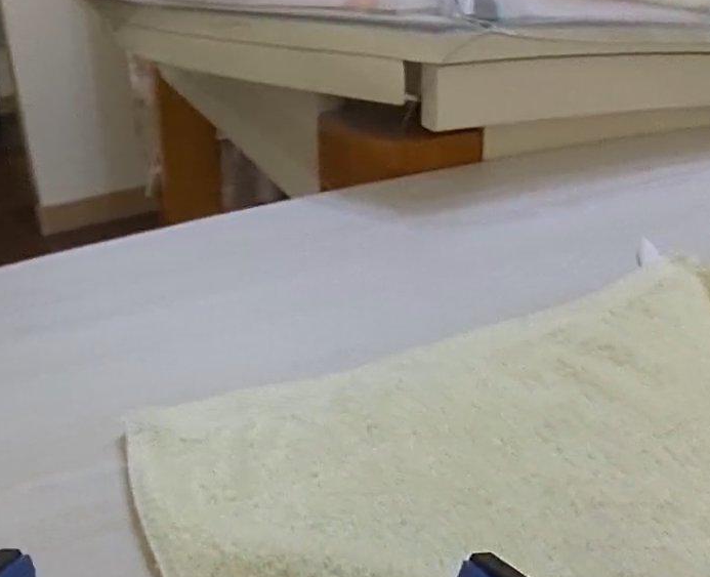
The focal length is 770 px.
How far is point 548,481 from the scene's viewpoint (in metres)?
0.222

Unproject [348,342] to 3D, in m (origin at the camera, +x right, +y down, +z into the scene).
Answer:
(-0.002, 0.021, 0.300)

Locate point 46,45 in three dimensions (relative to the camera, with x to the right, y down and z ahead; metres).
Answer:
(-0.710, -0.595, 1.653)

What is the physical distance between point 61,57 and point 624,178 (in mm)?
1572

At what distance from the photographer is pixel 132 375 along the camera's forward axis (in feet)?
0.927

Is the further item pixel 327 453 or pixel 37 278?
pixel 37 278

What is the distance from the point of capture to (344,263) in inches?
14.09

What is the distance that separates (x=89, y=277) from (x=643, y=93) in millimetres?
383

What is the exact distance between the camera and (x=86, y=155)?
1.815 metres

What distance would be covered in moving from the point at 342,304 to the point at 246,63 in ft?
0.759

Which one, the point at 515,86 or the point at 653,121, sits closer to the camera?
the point at 515,86

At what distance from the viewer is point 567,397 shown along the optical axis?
25.4cm

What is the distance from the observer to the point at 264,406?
0.264m

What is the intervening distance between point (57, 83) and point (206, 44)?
1386 millimetres

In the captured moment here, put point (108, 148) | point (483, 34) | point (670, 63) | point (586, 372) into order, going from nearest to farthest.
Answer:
point (586, 372)
point (483, 34)
point (670, 63)
point (108, 148)

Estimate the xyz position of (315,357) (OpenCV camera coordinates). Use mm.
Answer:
(-15, 26, 290)

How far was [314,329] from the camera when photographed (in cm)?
30.9

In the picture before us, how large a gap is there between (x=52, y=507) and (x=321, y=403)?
98 millimetres

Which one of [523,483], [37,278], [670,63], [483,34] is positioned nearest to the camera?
[523,483]

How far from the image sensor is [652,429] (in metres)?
0.237

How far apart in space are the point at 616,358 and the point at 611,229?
0.456ft

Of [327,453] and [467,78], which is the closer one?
[327,453]

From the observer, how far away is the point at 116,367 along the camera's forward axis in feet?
0.939
